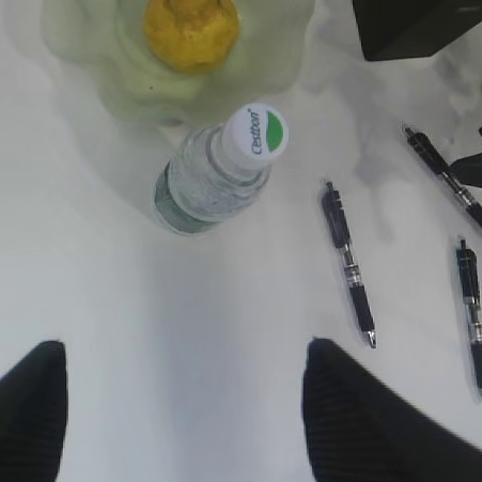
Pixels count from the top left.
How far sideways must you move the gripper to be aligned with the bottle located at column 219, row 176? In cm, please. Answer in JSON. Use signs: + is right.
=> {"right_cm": 2.0}
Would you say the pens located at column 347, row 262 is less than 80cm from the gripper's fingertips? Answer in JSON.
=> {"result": true}
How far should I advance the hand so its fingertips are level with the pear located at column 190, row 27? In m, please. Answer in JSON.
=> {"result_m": 0.322}
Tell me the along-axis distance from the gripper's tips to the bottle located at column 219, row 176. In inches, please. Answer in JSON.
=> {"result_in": 7.4}
